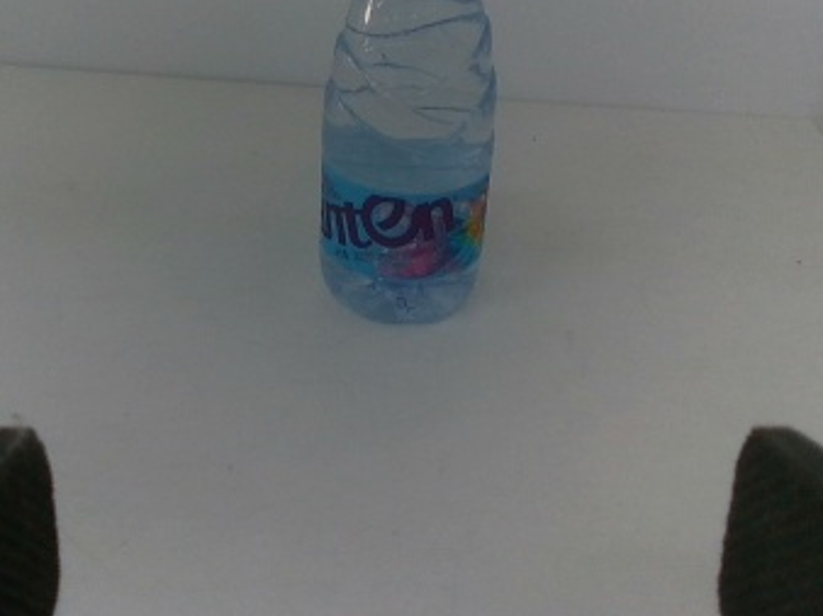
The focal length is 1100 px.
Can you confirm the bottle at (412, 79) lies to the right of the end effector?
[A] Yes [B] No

[A]

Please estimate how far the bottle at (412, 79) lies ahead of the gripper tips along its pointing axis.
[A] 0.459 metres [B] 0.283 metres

[B]

